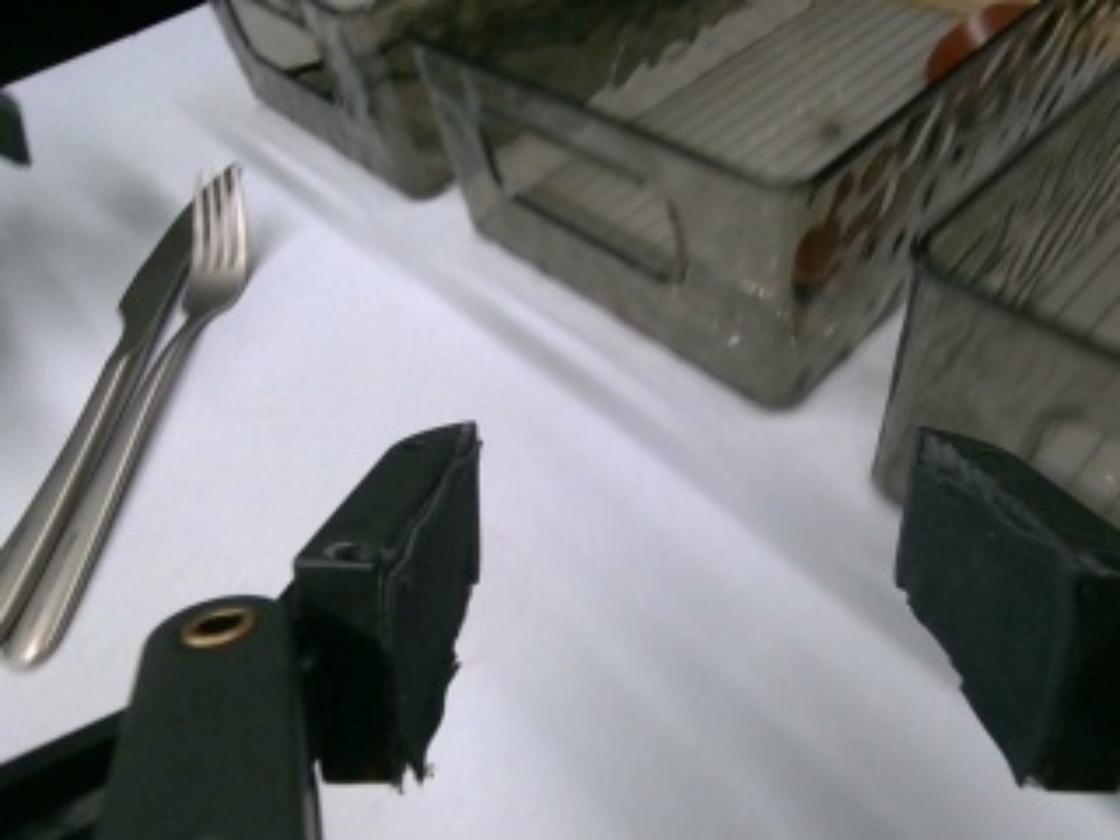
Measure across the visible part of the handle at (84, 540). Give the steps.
True size ≈ 12.7 cm
Edge pixels: (21, 667), (195, 320)
Size in the image = √((195 - 21)² + (667 - 320)²) = 388 px
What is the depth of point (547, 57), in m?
0.304
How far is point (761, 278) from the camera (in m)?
0.185
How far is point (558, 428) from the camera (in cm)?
22.5
